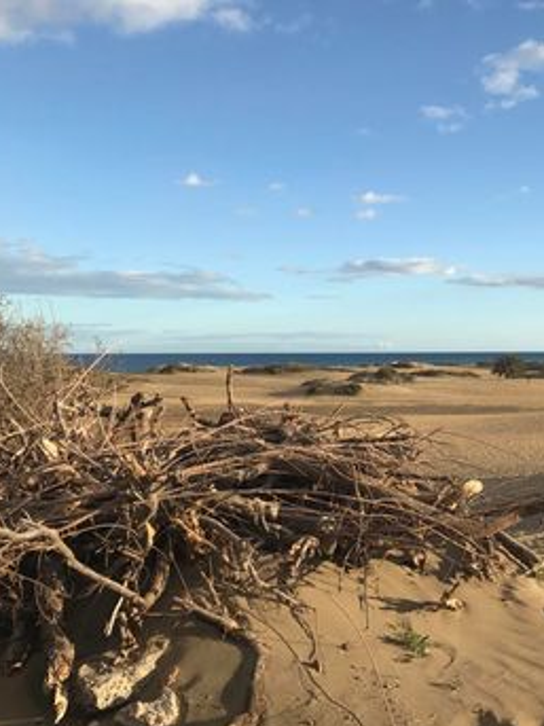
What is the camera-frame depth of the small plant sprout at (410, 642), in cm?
485.2
